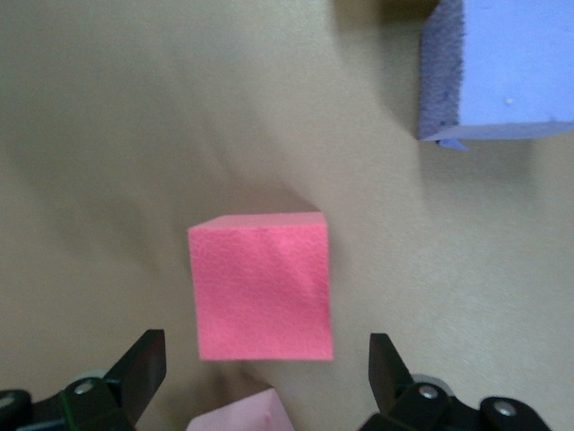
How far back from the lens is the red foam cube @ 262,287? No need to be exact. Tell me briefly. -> Roughly 0.15 meters.
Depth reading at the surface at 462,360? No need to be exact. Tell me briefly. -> About 0.20 meters.
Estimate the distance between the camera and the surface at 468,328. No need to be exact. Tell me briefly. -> 0.20 meters from the camera.
